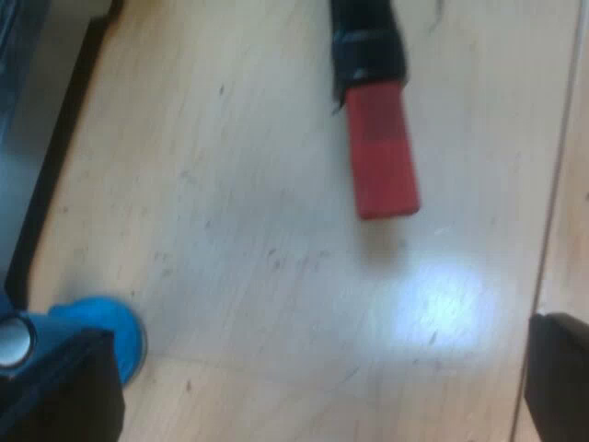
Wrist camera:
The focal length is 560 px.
camera-to-point at (552, 339) distance (cm): 10.5
the point at (83, 126) or the point at (246, 428) in front: point at (246, 428)
lens-to-dark strip at (55, 156) distance (cm): 31.8
distance from camera to the point at (341, 229) (cm): 27.8
